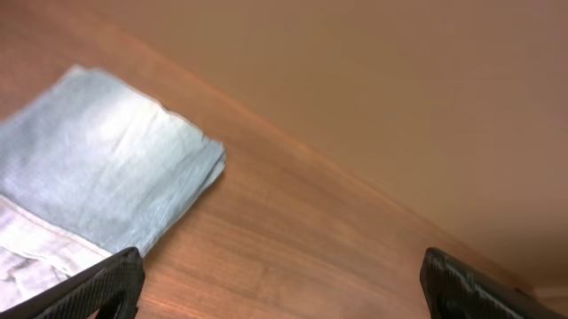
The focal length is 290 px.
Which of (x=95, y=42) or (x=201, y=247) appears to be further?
(x=95, y=42)

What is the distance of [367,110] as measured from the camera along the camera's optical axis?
1.716 ft

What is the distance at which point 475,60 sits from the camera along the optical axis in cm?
41.0

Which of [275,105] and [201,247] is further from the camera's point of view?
[275,105]

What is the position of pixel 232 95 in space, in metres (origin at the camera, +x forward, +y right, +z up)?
(0.570, -0.102, 0.129)

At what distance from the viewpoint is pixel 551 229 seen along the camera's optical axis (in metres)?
0.662

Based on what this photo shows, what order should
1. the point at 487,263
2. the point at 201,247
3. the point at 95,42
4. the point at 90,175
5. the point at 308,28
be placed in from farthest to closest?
the point at 487,263 → the point at 95,42 → the point at 308,28 → the point at 201,247 → the point at 90,175

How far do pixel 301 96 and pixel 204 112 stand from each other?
0.587 ft

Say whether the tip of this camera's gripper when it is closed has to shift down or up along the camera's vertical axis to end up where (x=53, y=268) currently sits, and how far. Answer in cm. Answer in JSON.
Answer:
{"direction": "down", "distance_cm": 6.9}

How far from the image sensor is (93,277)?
71 mm

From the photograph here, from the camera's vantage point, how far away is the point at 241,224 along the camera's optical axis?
0.451m

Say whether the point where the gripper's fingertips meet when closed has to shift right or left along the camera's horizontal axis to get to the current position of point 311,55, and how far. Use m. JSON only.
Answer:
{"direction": "right", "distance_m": 0.045}

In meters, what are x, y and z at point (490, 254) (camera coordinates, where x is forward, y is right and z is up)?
(0.806, 0.582, -0.268)

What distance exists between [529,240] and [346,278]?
0.542 m

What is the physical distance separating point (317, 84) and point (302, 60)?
5.2 centimetres

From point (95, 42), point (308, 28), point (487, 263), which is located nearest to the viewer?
point (308, 28)

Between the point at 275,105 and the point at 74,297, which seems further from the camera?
the point at 275,105

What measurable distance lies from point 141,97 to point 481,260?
0.928 metres

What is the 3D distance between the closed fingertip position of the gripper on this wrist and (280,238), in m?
0.394

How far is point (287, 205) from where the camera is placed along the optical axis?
521 mm

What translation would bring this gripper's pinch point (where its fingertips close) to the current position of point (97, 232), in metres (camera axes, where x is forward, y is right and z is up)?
(0.222, -0.207, -0.047)

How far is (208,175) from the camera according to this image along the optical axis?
427 mm

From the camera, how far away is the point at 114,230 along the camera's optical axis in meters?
0.325

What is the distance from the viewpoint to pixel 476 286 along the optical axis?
2.71 inches

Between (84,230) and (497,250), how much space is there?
37.07 inches

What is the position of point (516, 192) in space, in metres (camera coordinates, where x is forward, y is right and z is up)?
(0.595, 0.484, -0.068)

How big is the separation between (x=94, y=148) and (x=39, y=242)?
12.8 cm
